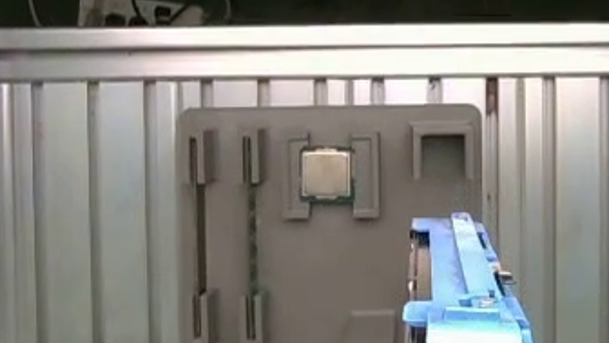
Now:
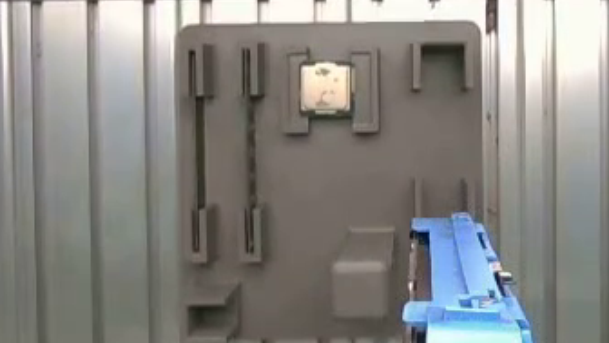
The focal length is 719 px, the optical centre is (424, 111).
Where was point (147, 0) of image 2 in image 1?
[148, 83]
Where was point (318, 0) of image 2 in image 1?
[318, 83]
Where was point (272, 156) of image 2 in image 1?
[273, 242]
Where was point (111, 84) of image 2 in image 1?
[112, 168]
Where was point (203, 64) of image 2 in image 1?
[204, 150]
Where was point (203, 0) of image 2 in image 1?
[204, 83]
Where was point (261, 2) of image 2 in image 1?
[262, 85]
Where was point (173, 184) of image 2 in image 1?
[174, 266]
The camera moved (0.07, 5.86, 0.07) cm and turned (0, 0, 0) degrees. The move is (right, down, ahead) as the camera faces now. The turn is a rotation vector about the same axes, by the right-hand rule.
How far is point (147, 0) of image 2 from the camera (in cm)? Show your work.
In image 1: (148, 83)
Lens distortion: small
With the camera's turn undone = (148, 83) rotated by (0, 0, 0) degrees = (148, 83)
Disparity in y = 83 - 0 = 83 px
Pixels from centre = 83 - 111 = -28 px
Depth = (focal length · move down - pixels from centre · move ahead) / disparity = (719 · 5.86 - (-28) · 0.07) / 83 = (4213.34 - (-1.96)) / 83 = 4215.3 / 83 = 50.8 cm
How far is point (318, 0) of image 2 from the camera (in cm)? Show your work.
In image 1: (318, 83)
Lens distortion: small
With the camera's turn undone = (318, 83) rotated by (0, 0, 0) degrees = (318, 83)
Disparity in y = 83 - 0 = 83 px
Pixels from centre = 83 - 111 = -28 px
Depth = (focal length · move down - pixels from centre · move ahead) / disparity = (719 · 5.86 - (-28) · 0.07) / 83 = (4213.34 - (-1.96)) / 83 = 4215.3 / 83 = 50.8 cm
